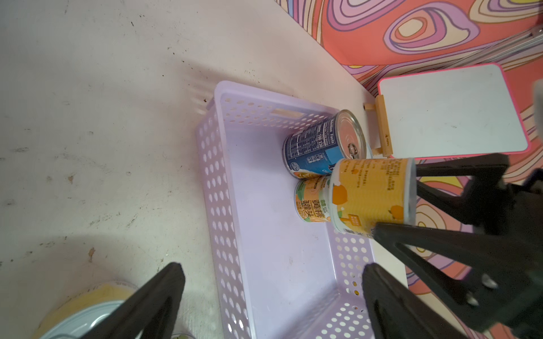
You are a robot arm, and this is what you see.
Identify the one closer to the camera: the surface at column 257, row 302 or the surface at column 312, row 66. Format: JSON
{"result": "surface at column 257, row 302"}
Depth to the surface at column 329, row 35, please. (in centimetres) Format: JSON
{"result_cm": 54.4}
Looking at this photo, is the surface at column 333, row 197 or the surface at column 446, row 132 farther from where the picture was taken? Format: JSON
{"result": "surface at column 446, row 132"}
How far is the surface at column 203, row 304 from where the picture was taken, in centimetres? Format: JSON
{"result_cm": 20.8}
What's the 3D distance the surface at column 185, row 15 to the surface at column 257, row 302, in centimetres? Format: JSON
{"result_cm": 38.0}
Find the depth of the surface at column 185, row 15. (in centimetres) Format: JSON
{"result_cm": 26.4}
Next, the distance between the surface at column 446, row 132 and the surface at column 203, row 304. (in centimetres) Format: JSON
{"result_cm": 73.4}
